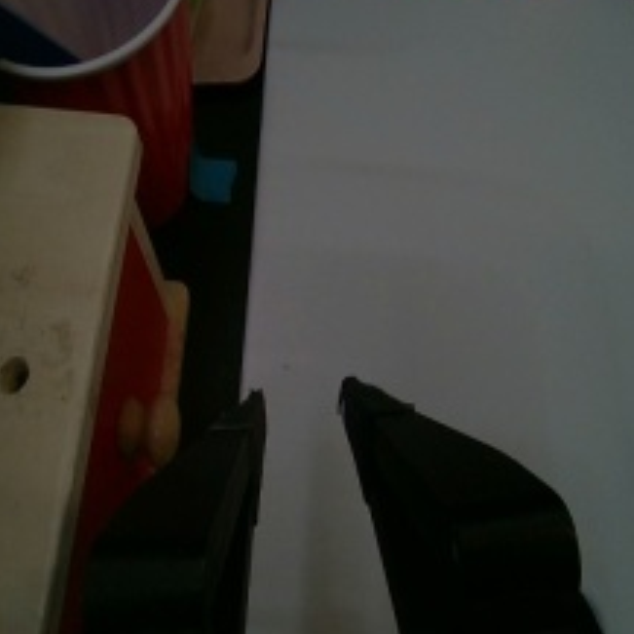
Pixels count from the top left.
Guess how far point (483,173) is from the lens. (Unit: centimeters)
28.1 centimeters
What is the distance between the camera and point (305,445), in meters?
0.223 meters
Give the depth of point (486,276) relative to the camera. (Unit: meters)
0.259 meters
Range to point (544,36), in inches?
12.6 inches
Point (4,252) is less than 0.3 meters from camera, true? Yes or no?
Yes
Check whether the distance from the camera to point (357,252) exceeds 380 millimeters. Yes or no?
No
